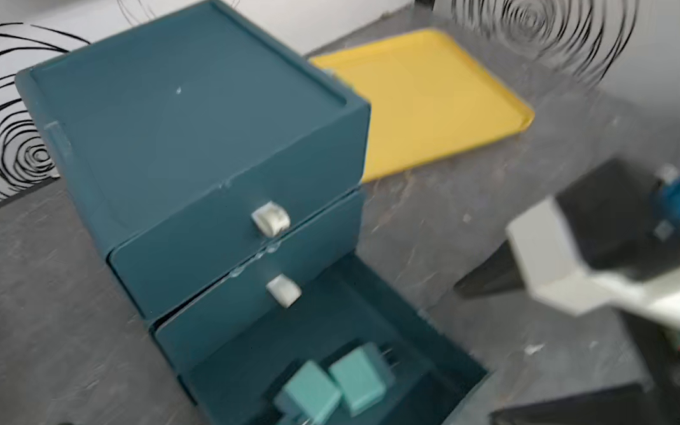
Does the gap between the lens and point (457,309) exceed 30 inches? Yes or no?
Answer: No
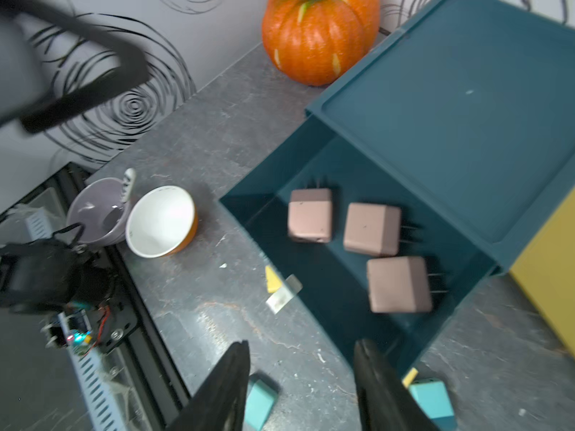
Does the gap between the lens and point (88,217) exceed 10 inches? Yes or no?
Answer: Yes
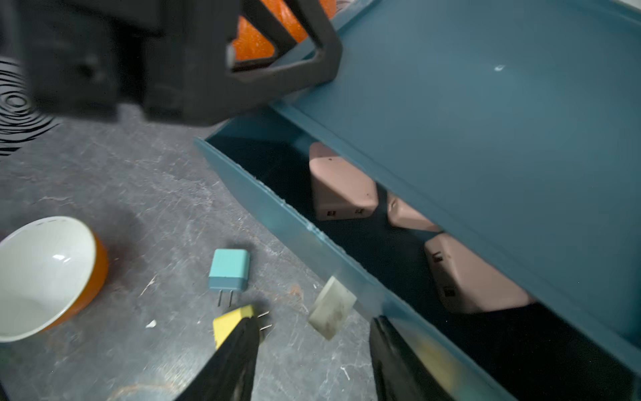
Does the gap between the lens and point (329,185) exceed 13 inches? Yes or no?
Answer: No
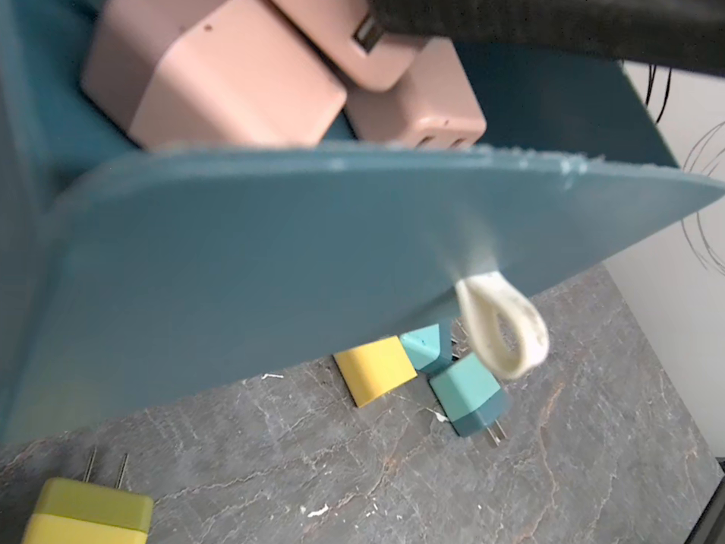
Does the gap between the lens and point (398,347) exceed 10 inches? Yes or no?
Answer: Yes
